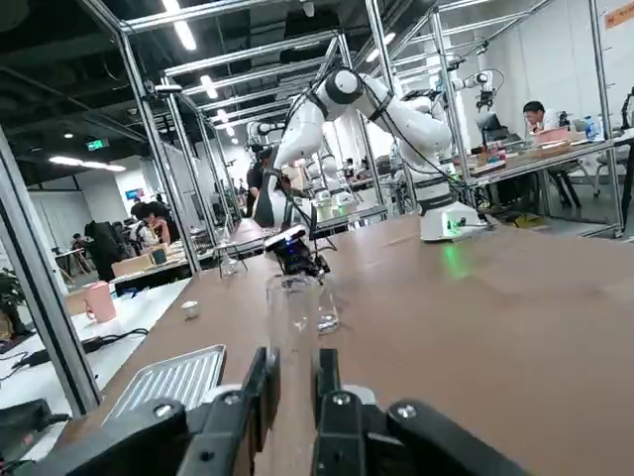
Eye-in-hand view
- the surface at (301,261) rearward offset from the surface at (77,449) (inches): 31
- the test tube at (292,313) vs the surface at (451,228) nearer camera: test tube at (292,313)
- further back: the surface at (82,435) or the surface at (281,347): surface at (82,435)
